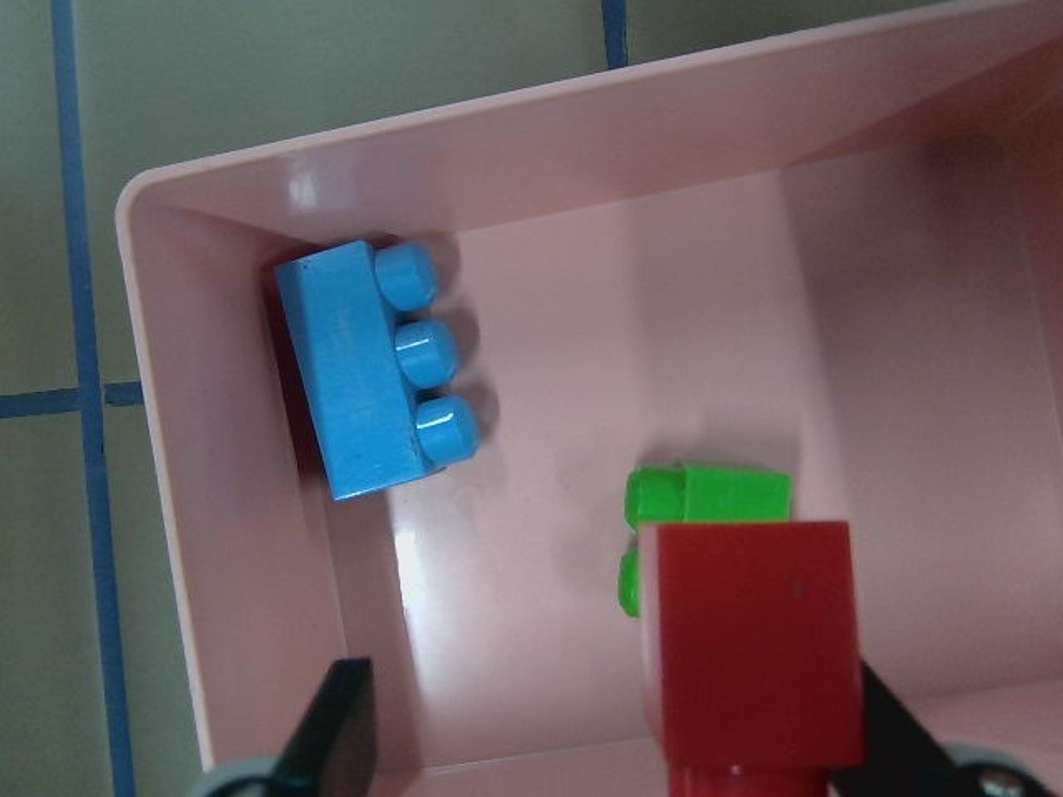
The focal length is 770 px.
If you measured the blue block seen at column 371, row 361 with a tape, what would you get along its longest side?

Approximately 0.094 metres.

